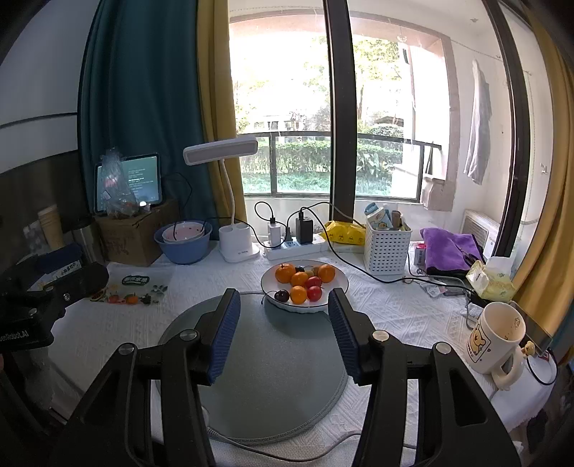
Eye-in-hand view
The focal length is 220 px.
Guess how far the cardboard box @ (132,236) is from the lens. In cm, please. 49
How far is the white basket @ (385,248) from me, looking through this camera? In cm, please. 46
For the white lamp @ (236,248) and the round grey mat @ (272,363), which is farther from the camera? white lamp
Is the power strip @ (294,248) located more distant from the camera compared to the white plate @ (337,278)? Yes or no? Yes.
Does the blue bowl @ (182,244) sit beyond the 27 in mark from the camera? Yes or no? No.
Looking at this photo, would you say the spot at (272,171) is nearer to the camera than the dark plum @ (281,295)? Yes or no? No.
